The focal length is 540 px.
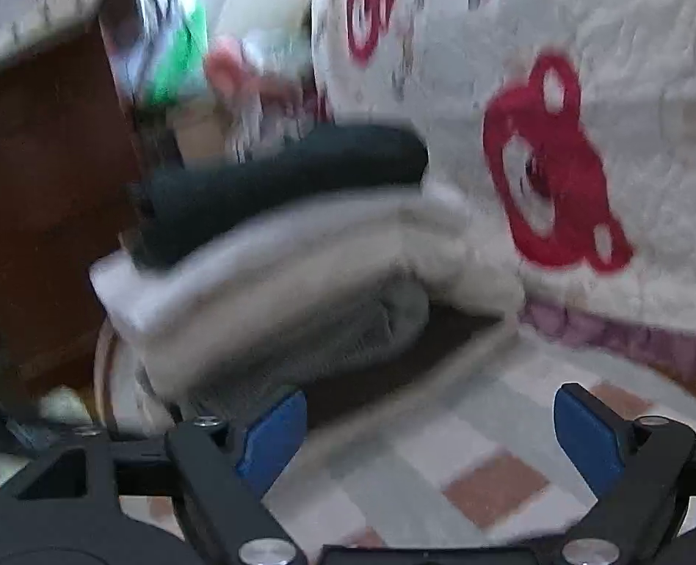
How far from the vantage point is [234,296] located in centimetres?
39.8

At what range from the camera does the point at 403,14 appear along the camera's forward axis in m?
0.740

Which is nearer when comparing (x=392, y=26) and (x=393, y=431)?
(x=393, y=431)

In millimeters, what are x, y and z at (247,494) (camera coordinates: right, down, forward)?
(-15, 29, 72)

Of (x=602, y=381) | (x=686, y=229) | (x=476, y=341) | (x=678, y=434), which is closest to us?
(x=678, y=434)

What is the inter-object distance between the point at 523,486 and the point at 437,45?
1.791ft

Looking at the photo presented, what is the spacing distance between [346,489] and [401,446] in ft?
0.219

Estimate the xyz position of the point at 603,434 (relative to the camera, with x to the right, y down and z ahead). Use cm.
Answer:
(4.6, 2.8, 9.0)

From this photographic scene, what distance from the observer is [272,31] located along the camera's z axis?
47.26 inches

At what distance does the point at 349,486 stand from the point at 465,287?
0.216 meters

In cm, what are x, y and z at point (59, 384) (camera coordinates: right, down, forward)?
(-51.2, 17.9, 85.4)

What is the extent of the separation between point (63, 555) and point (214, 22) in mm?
1337

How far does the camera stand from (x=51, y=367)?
2.754 ft

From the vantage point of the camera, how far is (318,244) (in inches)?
16.63

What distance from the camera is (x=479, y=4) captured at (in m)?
0.553

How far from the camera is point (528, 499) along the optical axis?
0.366 meters

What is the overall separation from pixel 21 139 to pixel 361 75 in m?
0.597

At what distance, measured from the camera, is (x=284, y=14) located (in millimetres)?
1204

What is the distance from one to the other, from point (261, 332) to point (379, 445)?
6.56 inches

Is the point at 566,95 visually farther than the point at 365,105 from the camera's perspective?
No

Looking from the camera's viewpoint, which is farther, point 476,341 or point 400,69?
point 400,69

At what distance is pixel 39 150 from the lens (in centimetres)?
74.8

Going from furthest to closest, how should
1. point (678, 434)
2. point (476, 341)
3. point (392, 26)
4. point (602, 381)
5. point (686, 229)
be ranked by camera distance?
1. point (392, 26)
2. point (476, 341)
3. point (602, 381)
4. point (686, 229)
5. point (678, 434)
